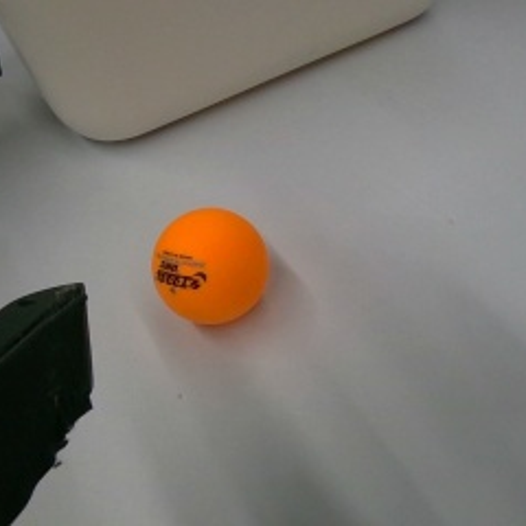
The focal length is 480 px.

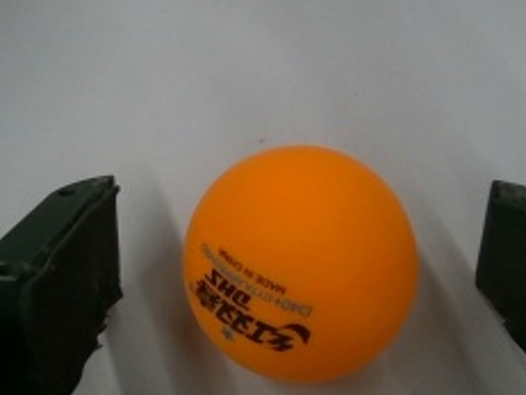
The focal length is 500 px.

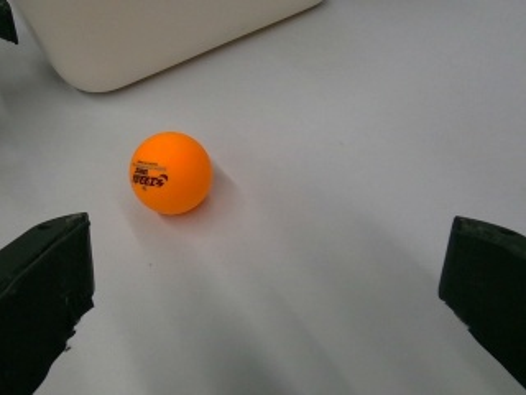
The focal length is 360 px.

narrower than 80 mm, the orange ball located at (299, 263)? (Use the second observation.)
yes
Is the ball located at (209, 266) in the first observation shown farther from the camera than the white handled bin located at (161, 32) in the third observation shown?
no
